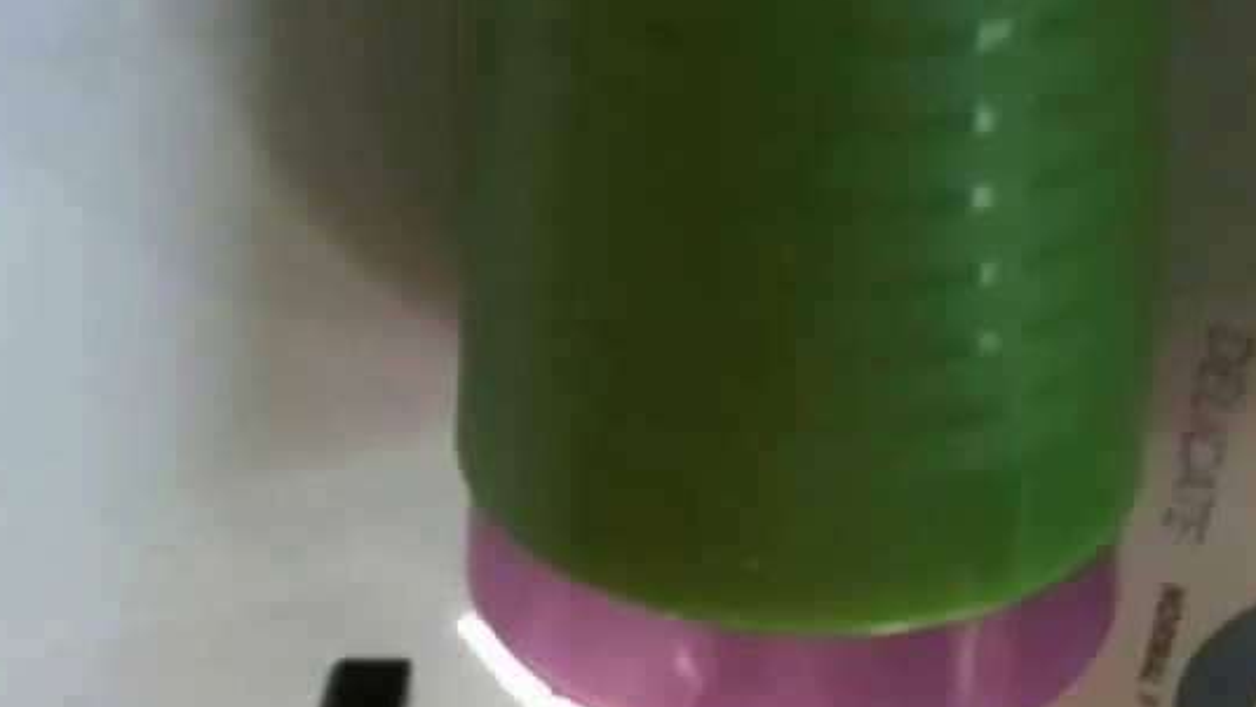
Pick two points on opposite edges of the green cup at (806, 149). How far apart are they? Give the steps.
Real size ≈ 6.4 cm
Edge pixels: (481, 136), (1157, 165)
Size in the image = √((1157 − 481)² + (165 − 136)²) = 677 px
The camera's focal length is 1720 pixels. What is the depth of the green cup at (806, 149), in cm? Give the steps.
Distance from the camera = focal length × real size / size in the image = 1720 × 6.4 / 677 = 16.3 cm
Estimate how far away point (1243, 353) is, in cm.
19.2
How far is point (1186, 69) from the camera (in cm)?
18.0
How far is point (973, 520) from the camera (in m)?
0.164
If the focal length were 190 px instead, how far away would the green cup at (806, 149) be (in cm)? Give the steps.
Distance from the camera = focal length × real size / size in the image = 190 × 6.4 / 677 = 1.8 cm
